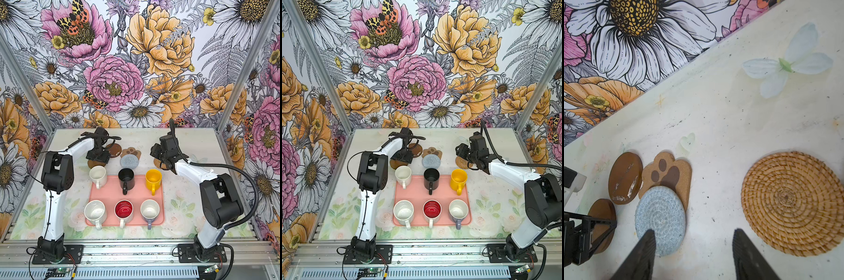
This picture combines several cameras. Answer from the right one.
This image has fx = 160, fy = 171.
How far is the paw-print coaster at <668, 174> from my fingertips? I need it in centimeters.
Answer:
20.1
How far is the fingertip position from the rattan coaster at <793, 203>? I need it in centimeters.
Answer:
14.5
